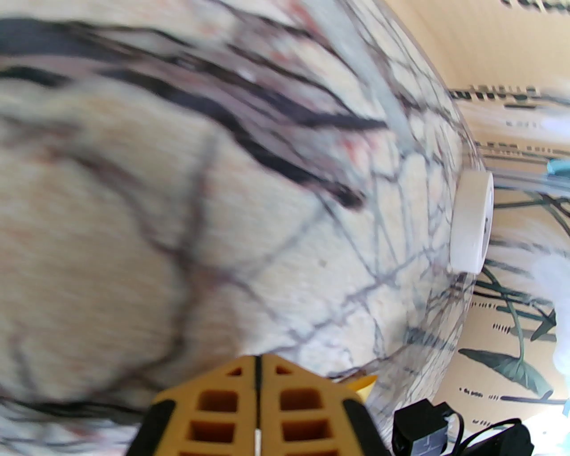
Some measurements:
Is the fingertip distance to the tape roll shorter than 500 mm?
Yes
